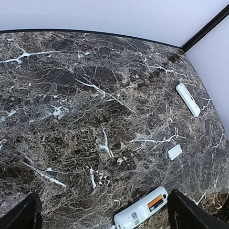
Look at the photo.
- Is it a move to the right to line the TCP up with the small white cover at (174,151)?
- Yes
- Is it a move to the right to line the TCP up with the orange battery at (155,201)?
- Yes
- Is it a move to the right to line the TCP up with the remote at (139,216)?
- Yes
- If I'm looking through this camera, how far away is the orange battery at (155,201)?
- 30.0 centimeters
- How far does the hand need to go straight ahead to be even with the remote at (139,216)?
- 10.6 centimeters
